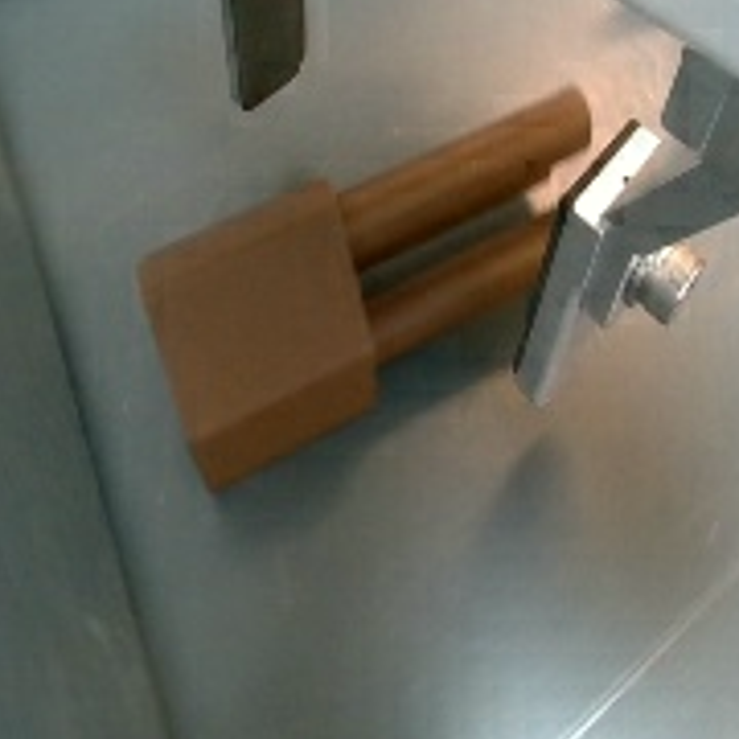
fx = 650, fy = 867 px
distance from camera to the spot at (346,182) (centimeters)? No need to be exact. -> 18
Please give distance of the spot at (215,691) from the spot at (416,268). In centimeters, please. No need to be exact. -> 9
Depth to the spot at (716,351), please. In centimeters, please. No need to be exact. -> 15
depth check: the spot at (416,268) beyond the spot at (367,609)? (Y/N) -> Y
